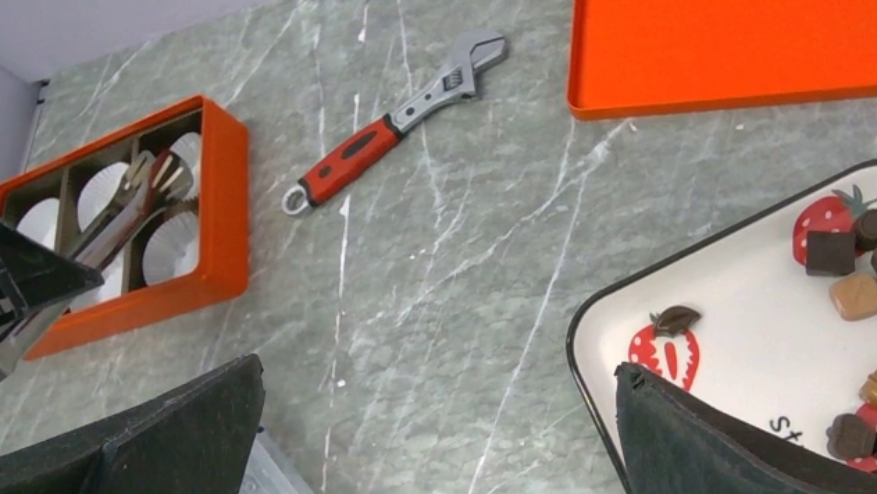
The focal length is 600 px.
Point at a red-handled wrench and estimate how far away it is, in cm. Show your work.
Position in the image: (481, 45)
Endpoints: (304, 212), (501, 34)
Apparent size = √((501 - 304)² + (212 - 34)²) = 266 px
Physical size ≈ 24.2 cm
Distance from the camera = focal length · physical size / apparent size = 600 · 24.2 / 266 = 54.6 cm
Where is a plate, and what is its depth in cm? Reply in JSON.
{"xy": [39, 221], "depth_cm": 67.6}
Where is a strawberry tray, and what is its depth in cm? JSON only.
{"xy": [772, 358], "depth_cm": 38.7}
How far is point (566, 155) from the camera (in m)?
0.489
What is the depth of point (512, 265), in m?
0.479
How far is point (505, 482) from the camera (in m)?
0.432
